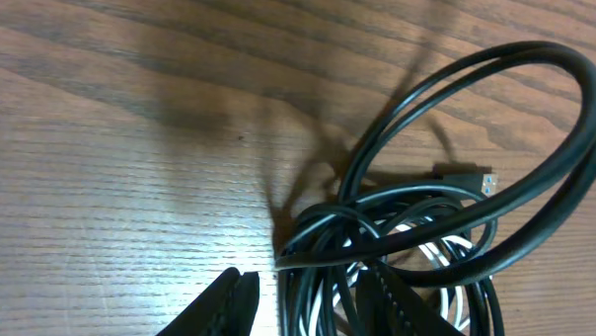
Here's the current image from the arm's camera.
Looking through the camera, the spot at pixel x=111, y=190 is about 0.131 m away.
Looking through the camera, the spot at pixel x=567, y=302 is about 0.213 m away.
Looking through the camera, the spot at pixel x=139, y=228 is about 0.137 m away.
